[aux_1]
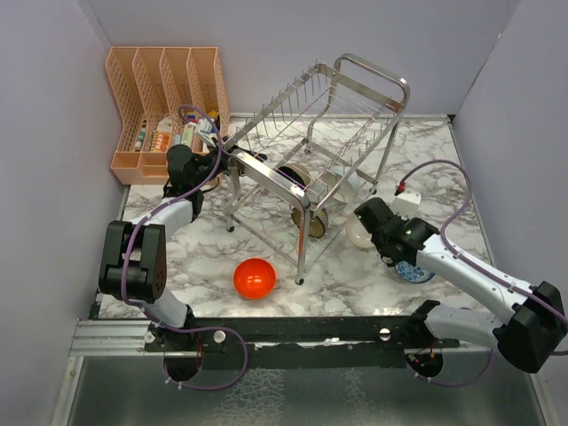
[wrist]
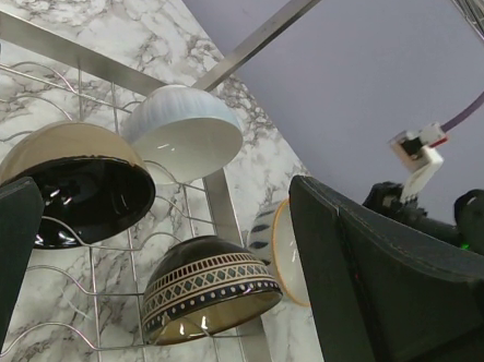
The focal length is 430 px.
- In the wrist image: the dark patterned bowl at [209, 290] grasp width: 9.8 cm
